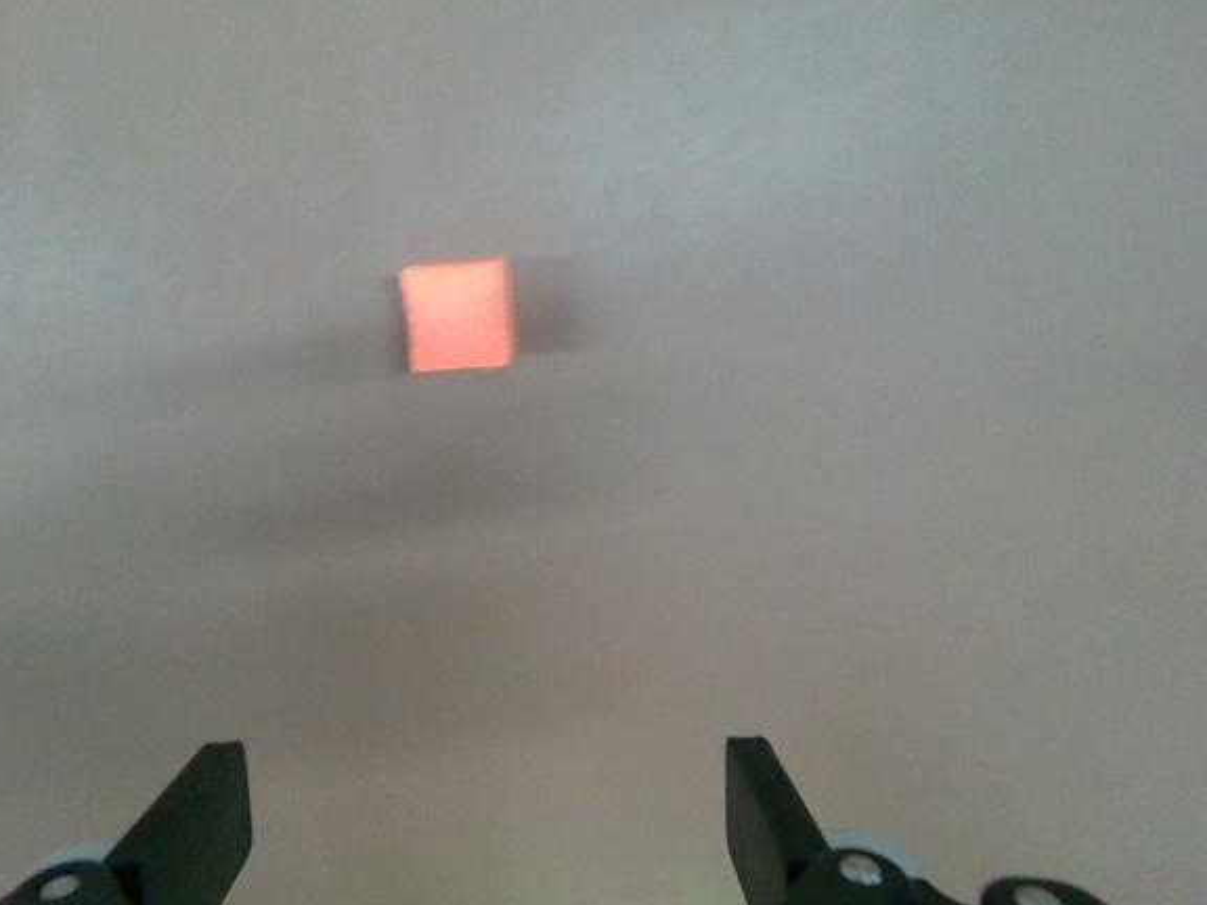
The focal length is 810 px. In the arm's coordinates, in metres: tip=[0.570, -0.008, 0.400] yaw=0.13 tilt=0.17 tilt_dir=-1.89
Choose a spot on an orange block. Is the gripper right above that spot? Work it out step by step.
Orange block: at (455, 313)
Going straight down, the gripper lands at: (563, 383)
Error right in the image ≈ -0.064 m
Error up in the image ≈ 0.054 m
Image right, in the arm's axes = (cos(yaw), sin(yaw)) = (cos(0.13), sin(0.13)) = (0.992, 0.130)
Image up, in the arm's axes = (-sin(yaw), cos(yaw)) = (-0.130, 0.992)
Move = error right × image right + error up × image up = -0.064 × (0.992, 0.130) + 0.054 × (-0.130, 0.992) = (-0.071, 0.045) m
Target = tip + move = (0.570, -0.008) + (-0.071, 0.045) = (0.499, 0.037) m
Distance to move = √((-0.071)² + 0.045²) = 0.084 m
Lined up (within 0.02 m)? 0.084 ≥ 0.02, so no
